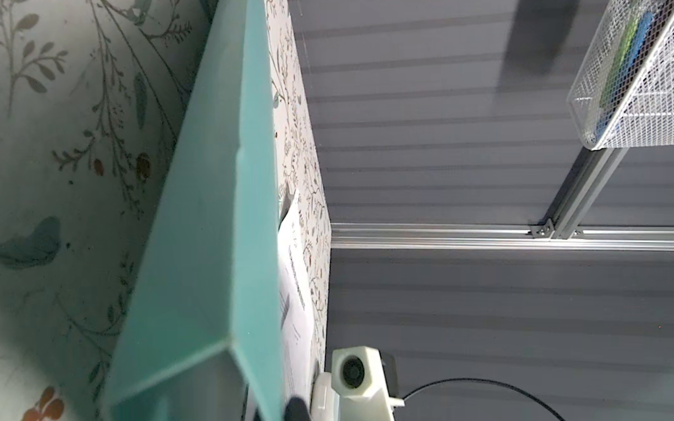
The real-world distance between the spot at (72, 49) and the spot at (50, 370) is approximately 10 cm.
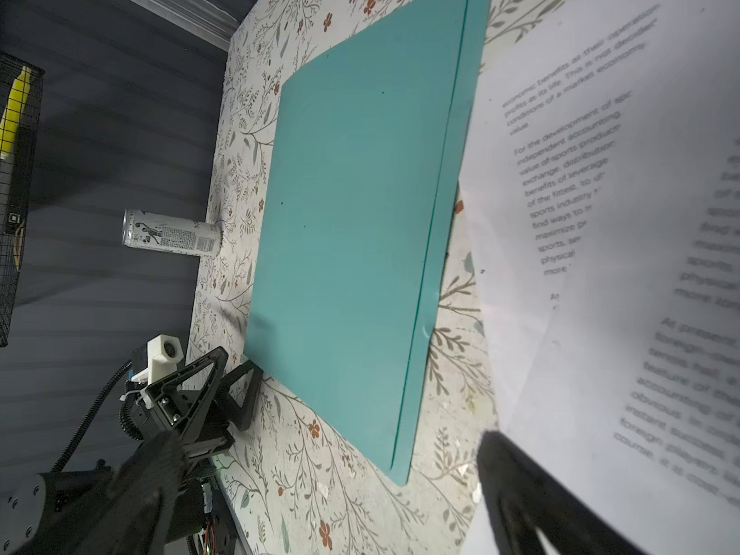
The real-world distance between the spot at (461, 114) and the spot at (39, 486) is approximately 42 cm.
